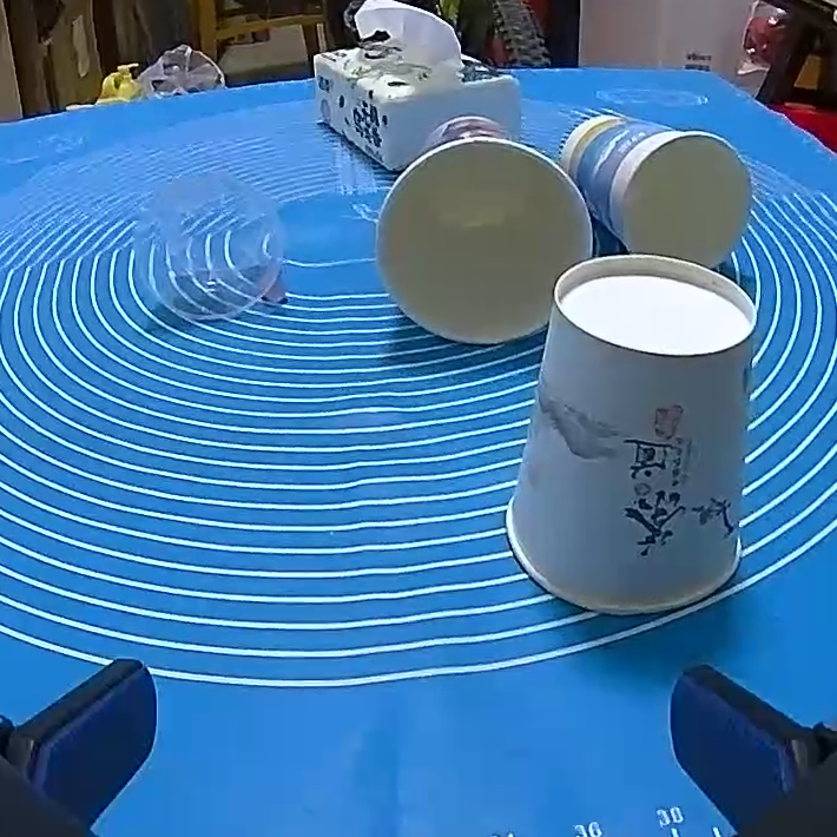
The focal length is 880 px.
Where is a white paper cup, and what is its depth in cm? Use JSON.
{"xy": [636, 447], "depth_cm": 20.4}
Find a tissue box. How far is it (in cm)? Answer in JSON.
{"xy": [410, 99], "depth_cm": 46.8}
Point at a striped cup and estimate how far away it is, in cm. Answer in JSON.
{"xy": [659, 182], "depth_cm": 35.4}
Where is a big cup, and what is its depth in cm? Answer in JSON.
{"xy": [482, 238], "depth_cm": 31.8}
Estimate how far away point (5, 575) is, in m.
0.250
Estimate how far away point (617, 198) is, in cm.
36.2
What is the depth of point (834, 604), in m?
0.233
